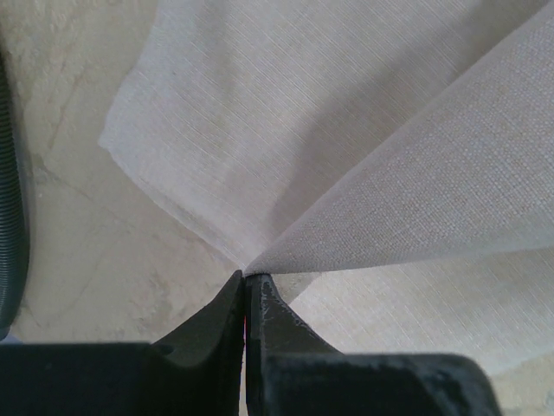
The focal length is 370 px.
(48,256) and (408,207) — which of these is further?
(48,256)

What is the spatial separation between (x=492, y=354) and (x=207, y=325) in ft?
0.626

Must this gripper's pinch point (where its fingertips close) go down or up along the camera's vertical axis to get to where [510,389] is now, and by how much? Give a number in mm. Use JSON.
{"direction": "down", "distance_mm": 79}

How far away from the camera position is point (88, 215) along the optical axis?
10.13 inches

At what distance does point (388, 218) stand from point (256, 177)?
8.2 cm

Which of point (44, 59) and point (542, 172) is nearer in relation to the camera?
point (542, 172)

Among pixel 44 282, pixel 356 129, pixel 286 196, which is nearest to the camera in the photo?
pixel 356 129

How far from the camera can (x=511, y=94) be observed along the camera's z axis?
0.465ft

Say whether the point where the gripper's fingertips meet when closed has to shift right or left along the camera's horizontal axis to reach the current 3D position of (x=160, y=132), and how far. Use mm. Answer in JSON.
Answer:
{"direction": "left", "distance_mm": 56}

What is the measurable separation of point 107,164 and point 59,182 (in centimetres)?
4.9

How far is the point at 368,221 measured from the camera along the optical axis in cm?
14.7

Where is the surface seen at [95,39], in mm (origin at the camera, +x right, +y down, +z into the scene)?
(-97, -90, 197)

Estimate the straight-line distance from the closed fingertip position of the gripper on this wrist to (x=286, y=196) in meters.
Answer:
0.067

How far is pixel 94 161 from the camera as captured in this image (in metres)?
0.234

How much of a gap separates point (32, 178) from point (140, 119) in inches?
4.34

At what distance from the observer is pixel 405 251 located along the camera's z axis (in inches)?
5.89

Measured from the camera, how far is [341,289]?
22.0 cm

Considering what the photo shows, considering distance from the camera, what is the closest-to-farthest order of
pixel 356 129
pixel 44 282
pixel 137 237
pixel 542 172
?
1. pixel 542 172
2. pixel 356 129
3. pixel 137 237
4. pixel 44 282

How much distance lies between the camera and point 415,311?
0.212 meters

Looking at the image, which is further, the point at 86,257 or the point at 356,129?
the point at 86,257

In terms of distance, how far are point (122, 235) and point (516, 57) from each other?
0.241 metres

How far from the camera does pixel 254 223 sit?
0.218 meters

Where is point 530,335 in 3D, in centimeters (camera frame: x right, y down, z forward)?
(13.5, 6.8, 19.7)

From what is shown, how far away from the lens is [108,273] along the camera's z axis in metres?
0.279

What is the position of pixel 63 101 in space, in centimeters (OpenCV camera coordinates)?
(-12.8, -6.4, 22.1)

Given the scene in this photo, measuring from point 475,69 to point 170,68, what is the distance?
14.2 cm

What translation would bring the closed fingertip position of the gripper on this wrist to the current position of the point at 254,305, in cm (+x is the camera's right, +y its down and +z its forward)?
(0.3, 0.1, -4.2)
